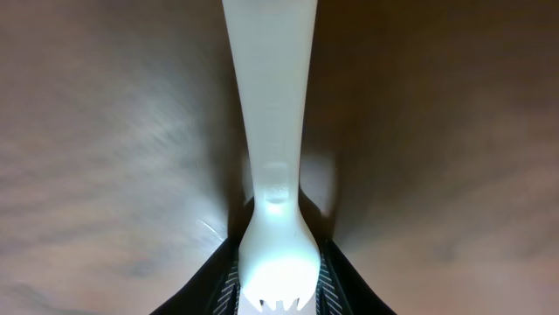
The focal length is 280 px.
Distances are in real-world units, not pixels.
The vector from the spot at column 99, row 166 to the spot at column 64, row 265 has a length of 5.3 centimeters.
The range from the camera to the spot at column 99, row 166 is 8.0 centimeters.
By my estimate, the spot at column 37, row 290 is 11.3 centimeters from the camera.
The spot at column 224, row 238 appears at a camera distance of 9.4 centimeters.
